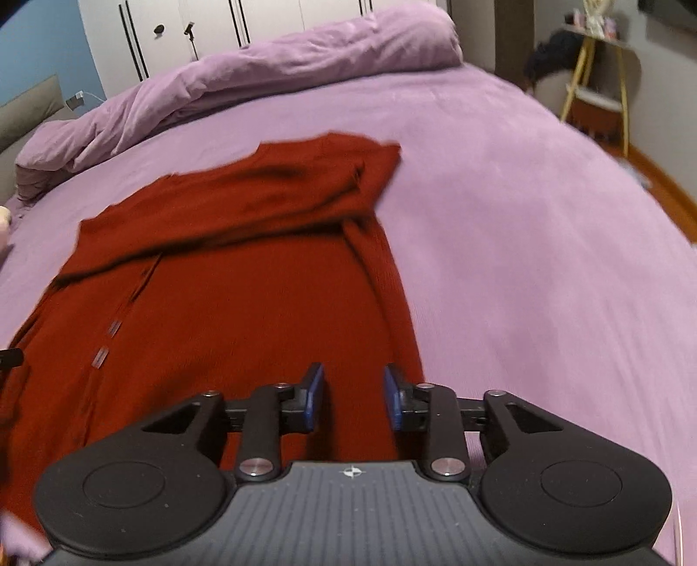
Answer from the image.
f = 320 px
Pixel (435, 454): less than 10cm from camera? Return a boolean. true
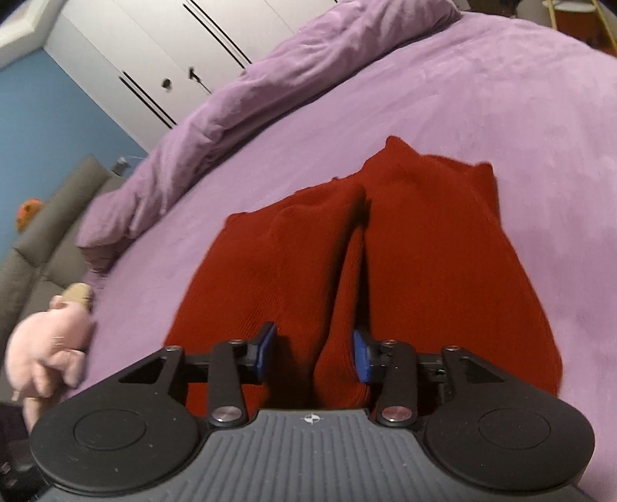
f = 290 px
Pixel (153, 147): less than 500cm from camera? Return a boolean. true
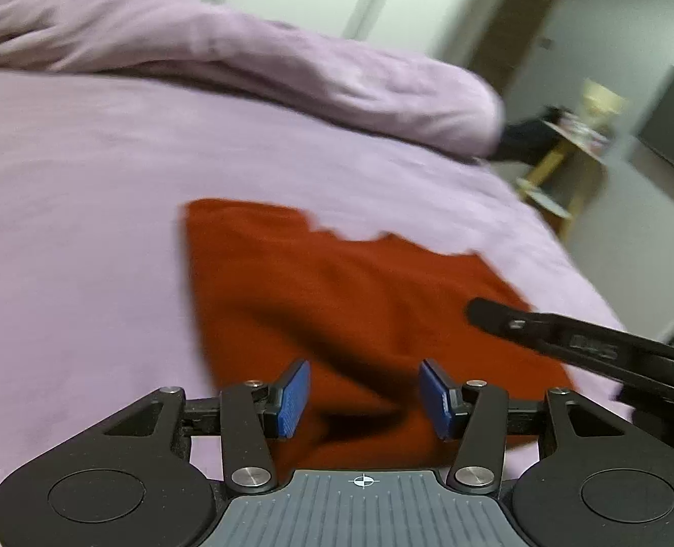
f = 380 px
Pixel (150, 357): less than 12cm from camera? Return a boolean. false
